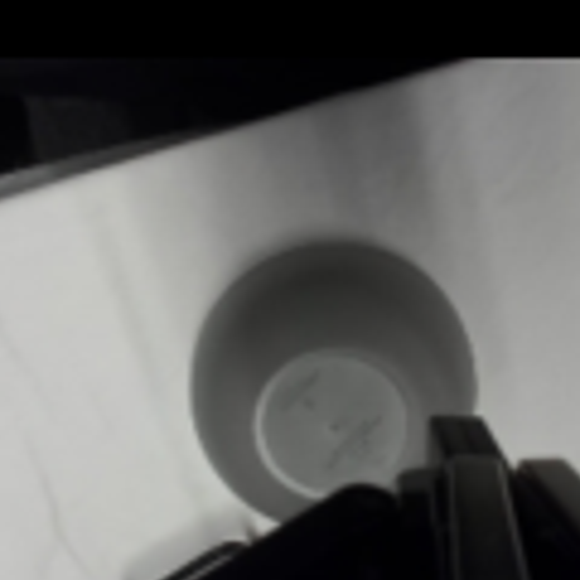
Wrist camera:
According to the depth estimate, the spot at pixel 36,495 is 37.7 cm from the camera.
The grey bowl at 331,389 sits 29.0 cm from the camera.
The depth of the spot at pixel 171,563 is 37.7 cm.
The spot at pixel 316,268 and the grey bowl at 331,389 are 6.9 cm apart.
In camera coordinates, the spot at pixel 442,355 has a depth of 30.5 cm.
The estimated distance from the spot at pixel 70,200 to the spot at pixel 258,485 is 19.2 cm.
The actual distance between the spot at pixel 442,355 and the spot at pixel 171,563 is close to 22.9 cm.
